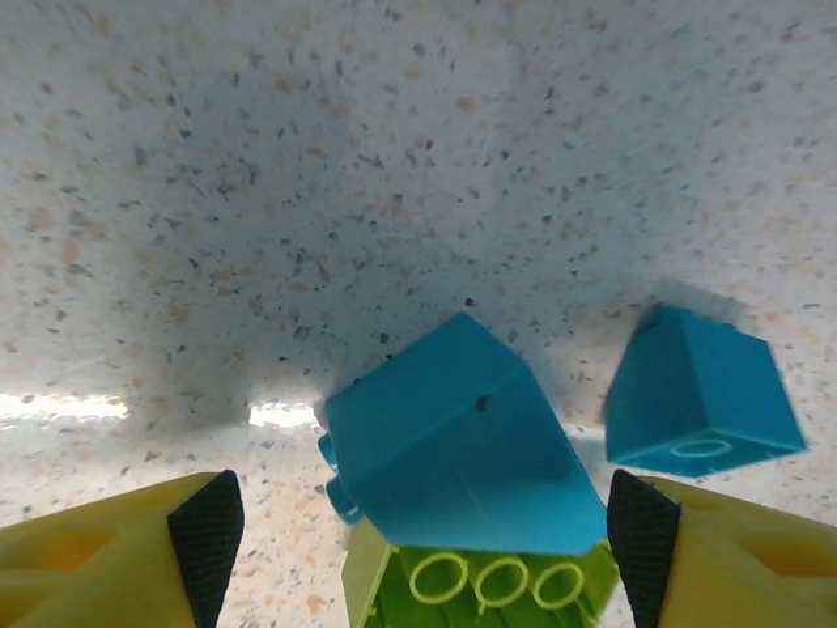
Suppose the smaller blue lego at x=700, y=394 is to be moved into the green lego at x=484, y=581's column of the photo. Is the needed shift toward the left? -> yes
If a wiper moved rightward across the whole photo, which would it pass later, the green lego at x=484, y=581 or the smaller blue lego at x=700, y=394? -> the smaller blue lego
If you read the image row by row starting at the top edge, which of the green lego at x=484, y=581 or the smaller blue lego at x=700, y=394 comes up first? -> the smaller blue lego
